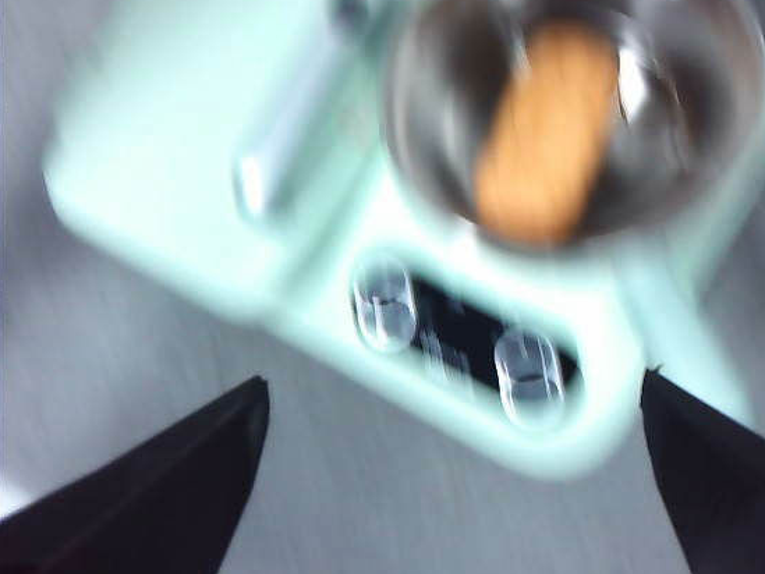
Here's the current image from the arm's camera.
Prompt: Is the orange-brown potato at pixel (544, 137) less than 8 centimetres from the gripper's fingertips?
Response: no

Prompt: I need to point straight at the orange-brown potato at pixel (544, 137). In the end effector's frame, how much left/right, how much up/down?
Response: 3.6 centimetres to the right, 2.1 centimetres up

